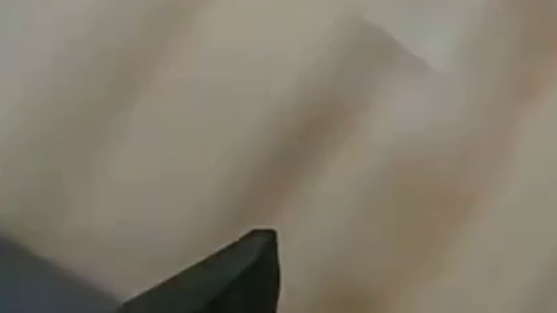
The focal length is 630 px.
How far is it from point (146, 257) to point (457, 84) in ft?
0.47

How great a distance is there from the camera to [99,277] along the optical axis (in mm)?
266

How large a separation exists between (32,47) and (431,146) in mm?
160

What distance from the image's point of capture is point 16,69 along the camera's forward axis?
26.0cm

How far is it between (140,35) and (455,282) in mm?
163

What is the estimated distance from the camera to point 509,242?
0.850 ft

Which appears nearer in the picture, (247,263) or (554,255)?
(247,263)

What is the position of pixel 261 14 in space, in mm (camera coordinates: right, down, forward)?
(-6, -56, 255)

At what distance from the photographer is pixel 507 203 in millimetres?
258

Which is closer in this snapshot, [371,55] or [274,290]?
[274,290]

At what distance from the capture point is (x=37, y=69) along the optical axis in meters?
0.26

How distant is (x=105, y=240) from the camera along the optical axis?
0.26m

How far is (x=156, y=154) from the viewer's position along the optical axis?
0.26 meters

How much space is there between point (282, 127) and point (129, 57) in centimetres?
6.5

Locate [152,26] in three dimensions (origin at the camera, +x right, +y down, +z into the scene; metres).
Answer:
(-0.048, -0.051, 0.257)

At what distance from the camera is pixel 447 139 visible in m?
0.26

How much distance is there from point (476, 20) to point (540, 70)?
35 millimetres

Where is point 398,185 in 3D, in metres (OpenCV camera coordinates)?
(0.051, 0.012, 0.259)

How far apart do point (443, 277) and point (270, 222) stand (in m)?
0.08

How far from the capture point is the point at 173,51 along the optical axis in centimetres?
25.8
